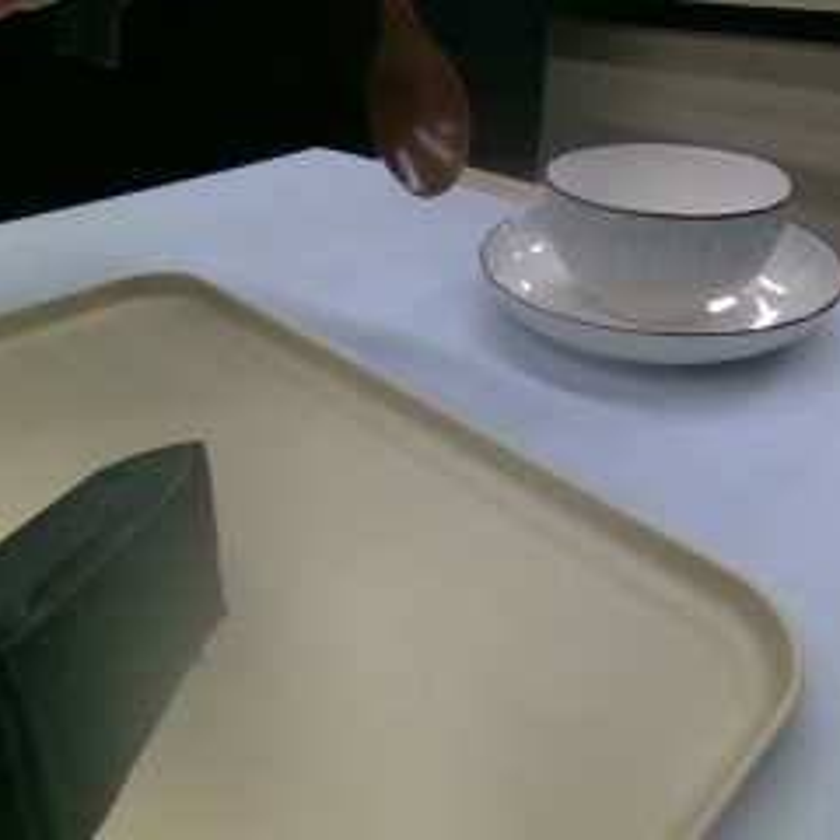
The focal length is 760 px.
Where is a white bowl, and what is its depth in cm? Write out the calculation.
Location: (666, 218)
Edge pixels: (551, 234), (782, 234)
Size in pixels = 782 - 551 = 231 px
Real size: about 10.0 cm
Distance from the camera = focal length * real size / size in pixels = 760 * 10.0 / 231 = 32.9 cm
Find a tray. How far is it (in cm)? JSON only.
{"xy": [491, 670], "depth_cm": 20.6}
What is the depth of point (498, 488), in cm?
27.0
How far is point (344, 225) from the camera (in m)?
0.508
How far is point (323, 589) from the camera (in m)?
0.231
